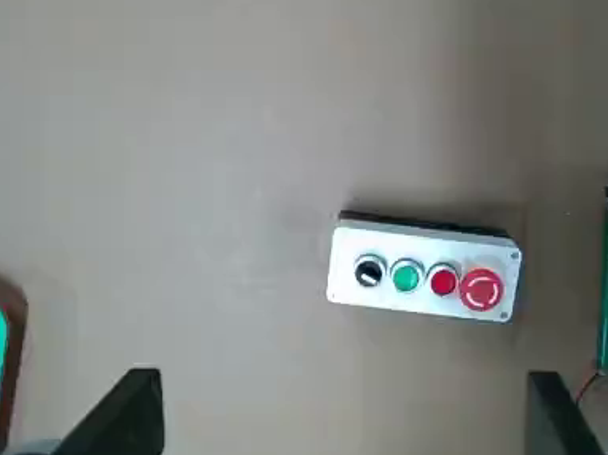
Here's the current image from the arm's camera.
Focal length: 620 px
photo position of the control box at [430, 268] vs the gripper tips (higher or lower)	Higher
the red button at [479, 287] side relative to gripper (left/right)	Right
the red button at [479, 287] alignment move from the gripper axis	Right 8.7 cm; down 9.0 cm
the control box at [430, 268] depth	55.2 cm
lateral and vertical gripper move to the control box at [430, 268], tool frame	Right 4.5 cm; down 7.7 cm
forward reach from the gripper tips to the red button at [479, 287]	37.5 cm
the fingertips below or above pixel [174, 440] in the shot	Above
